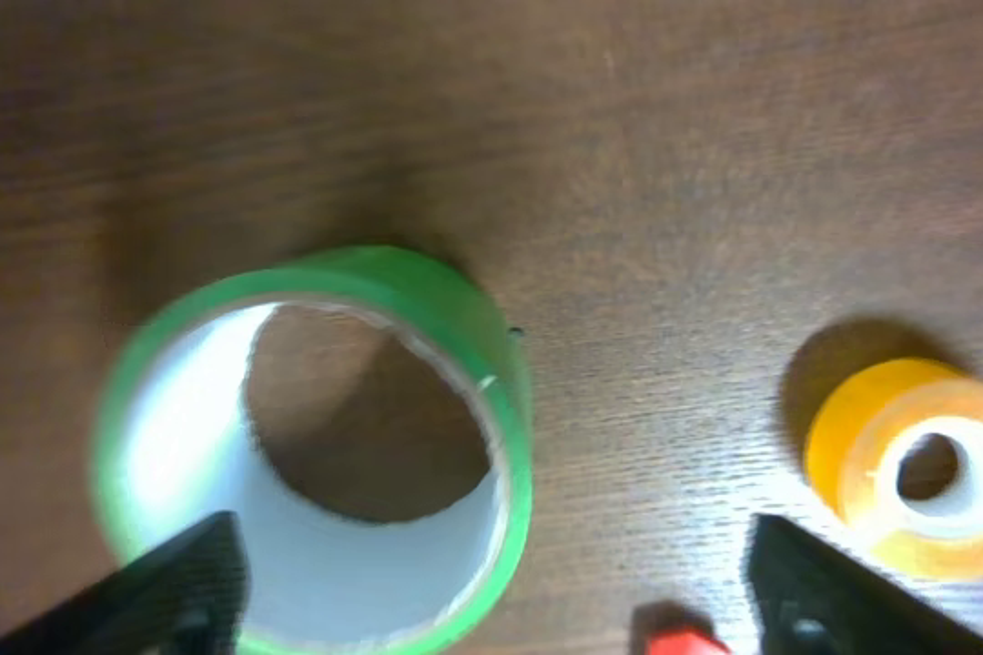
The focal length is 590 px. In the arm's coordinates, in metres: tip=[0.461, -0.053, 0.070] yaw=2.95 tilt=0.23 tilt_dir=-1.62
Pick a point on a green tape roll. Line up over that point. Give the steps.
Green tape roll: at (423, 570)
Spot straight below the gripper: (504, 479)
Error right in the image ≈ -0.020 m
Error up in the image ≈ -0.037 m
Image right, in the arm's axes = (cos(yaw), sin(yaw)) = (cos(2.95), sin(2.95)) = (-0.982, 0.190)
Image up, in the arm's axes = (-sin(yaw), cos(yaw)) = (-0.190, -0.982)
Move = error right * image right + error up * image up = -0.020 * (-0.982, 0.190) + (-0.037) * (-0.190, -0.982) = (0.027, 0.033) m
New position = tip + move = (0.461, -0.053) + (0.027, 0.033) = (0.488, -0.020) m
Length of the move = sqrt(0.027^2 + 0.033^2) = 0.043 m
Already lined up (within 0.02 m)? 0.043 >= 0.02, so no
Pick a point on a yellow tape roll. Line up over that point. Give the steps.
Yellow tape roll: at (952, 535)
Spot straight below the gripper: (504, 479)
Error right in the image ≈ 0.116 m
Error up in the image ≈ -0.030 m
Image right, in the arm's axes = (cos(yaw), sin(yaw)) = (cos(2.95), sin(2.95)) = (-0.982, 0.190)
Image up, in the arm's axes = (-sin(yaw), cos(yaw)) = (-0.190, -0.982)
Move = error right * image right + error up * image up = 0.116 * (-0.982, 0.190) + (-0.030) * (-0.190, -0.982) = (-0.108, 0.052) m
New position = tip + move = (0.461, -0.053) + (-0.108, 0.052) = (0.353, -0.001) m
Length of the move = sqrt((-0.108)^2 + 0.052^2) = 0.120 m
Already lined up (within 0.02 m)? 0.120 >= 0.02, so no
